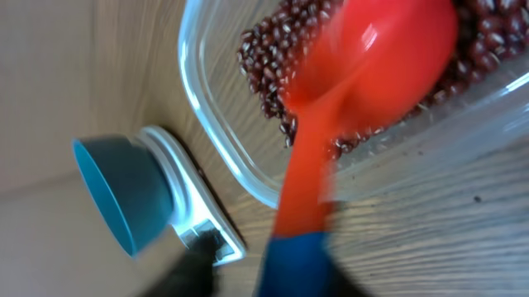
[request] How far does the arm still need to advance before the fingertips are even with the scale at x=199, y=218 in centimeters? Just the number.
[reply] 20.7
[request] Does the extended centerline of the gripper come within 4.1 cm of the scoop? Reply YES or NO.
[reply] NO
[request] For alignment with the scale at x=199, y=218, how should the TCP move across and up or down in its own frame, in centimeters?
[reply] left by 8.3; down by 15.8
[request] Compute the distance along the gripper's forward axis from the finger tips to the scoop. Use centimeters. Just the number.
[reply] 2.9
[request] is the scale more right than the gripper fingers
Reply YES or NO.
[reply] NO
